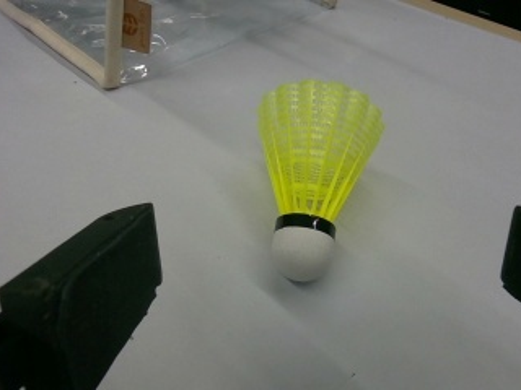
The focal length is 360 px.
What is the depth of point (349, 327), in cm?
14.4
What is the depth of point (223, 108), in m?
0.24
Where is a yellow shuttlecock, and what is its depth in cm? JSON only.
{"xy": [321, 125], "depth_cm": 15.3}
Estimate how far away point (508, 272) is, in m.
0.09
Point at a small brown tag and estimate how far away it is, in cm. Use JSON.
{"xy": [137, 33], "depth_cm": 23.0}
